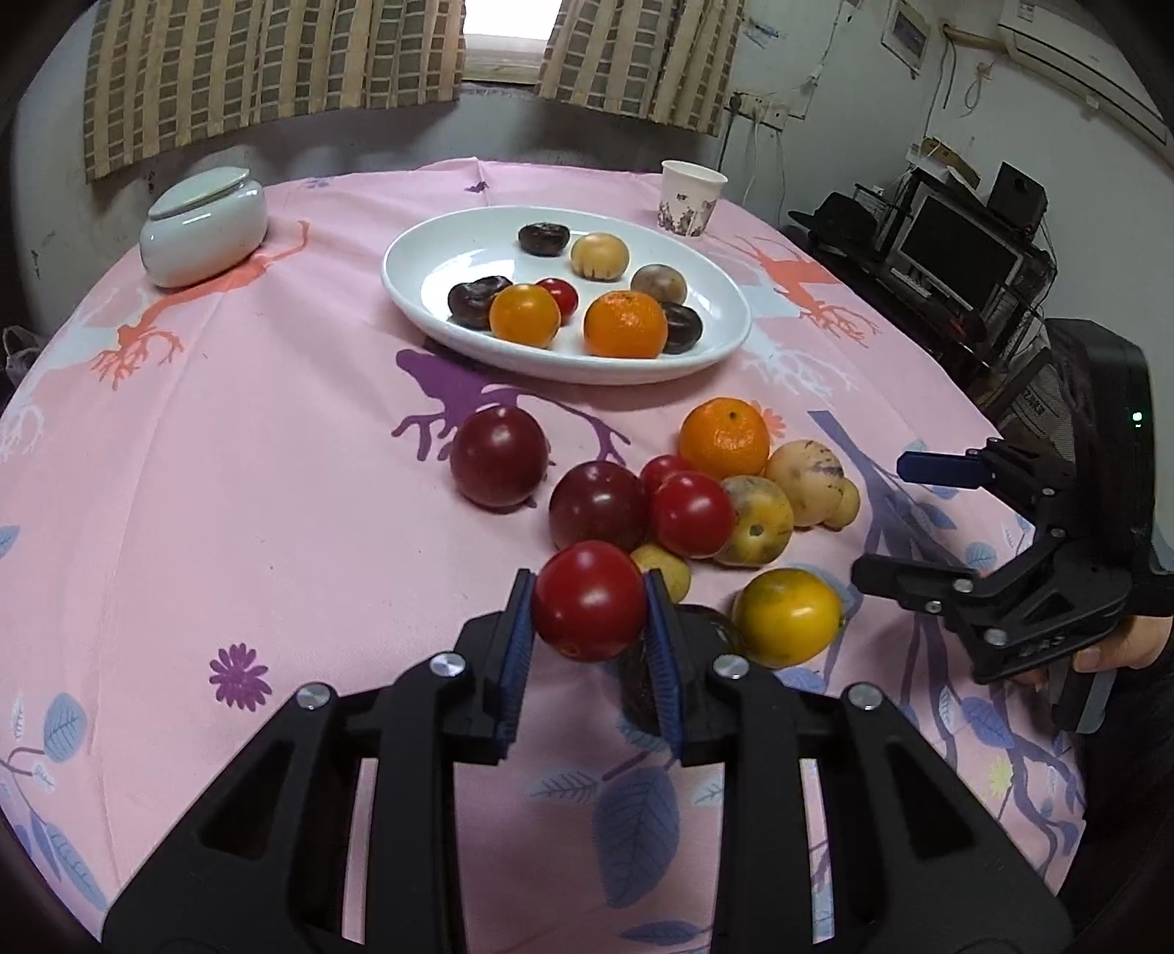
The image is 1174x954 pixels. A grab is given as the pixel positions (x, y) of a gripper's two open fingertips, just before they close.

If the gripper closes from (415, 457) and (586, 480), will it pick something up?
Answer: Yes

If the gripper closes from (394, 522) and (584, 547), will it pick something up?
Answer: No

